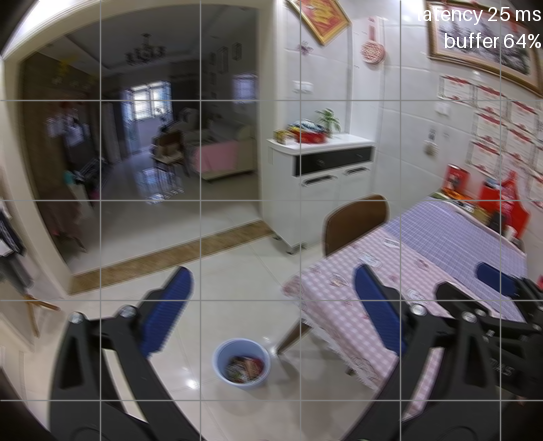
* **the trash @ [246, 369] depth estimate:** 0.82 metres
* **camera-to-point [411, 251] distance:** 0.65 metres
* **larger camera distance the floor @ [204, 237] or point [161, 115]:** point [161, 115]
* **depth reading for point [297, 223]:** 1.53 metres
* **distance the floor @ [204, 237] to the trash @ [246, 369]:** 1.25 metres
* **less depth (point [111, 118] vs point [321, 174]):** point [321, 174]
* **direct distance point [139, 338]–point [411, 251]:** 0.81 metres
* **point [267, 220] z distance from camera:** 1.93 metres
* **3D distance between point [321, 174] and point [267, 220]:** 0.72 metres
